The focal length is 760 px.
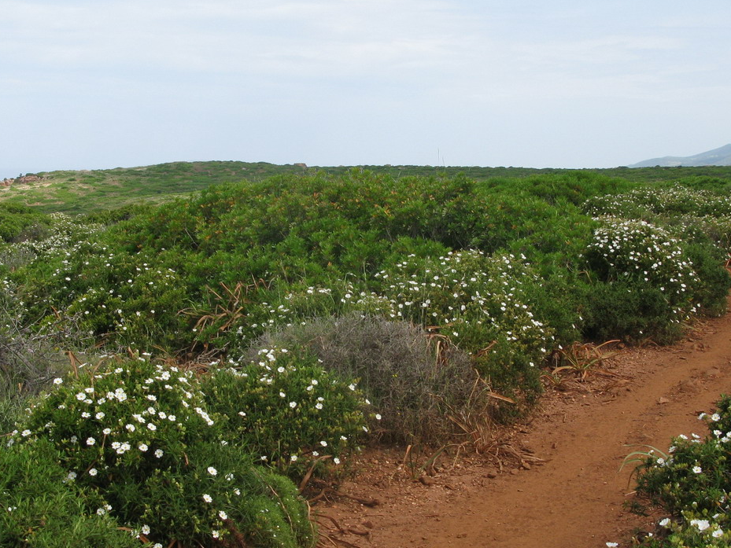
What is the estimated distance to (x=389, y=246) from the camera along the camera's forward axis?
30.6ft

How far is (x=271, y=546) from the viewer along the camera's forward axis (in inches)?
165

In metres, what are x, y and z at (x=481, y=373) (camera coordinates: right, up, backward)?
(1.01, -0.88, -6.62)

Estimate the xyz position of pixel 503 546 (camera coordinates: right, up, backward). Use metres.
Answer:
(0.83, -1.65, -4.49)

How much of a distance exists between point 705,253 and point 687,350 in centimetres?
258

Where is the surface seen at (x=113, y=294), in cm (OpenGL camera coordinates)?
(-305, -26, -904)

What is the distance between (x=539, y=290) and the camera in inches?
324

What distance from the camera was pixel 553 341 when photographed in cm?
767

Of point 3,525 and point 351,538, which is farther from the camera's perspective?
point 351,538

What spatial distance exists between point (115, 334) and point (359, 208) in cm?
371

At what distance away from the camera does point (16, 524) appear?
3017 mm

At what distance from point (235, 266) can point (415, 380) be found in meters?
3.59

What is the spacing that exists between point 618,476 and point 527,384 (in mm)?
1528

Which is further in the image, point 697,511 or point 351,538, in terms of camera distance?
point 351,538

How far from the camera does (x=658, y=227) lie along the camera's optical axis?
11.3 metres

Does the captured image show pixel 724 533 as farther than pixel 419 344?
No

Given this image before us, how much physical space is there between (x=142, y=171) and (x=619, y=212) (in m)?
50.7

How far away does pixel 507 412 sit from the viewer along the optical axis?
6547mm

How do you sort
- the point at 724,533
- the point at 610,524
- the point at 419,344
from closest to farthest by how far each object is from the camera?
the point at 724,533 → the point at 610,524 → the point at 419,344

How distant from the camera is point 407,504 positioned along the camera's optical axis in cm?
516

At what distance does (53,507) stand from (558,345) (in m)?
5.70

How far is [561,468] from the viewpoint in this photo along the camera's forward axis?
5.60 m

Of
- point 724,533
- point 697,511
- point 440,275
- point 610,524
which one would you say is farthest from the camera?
point 440,275
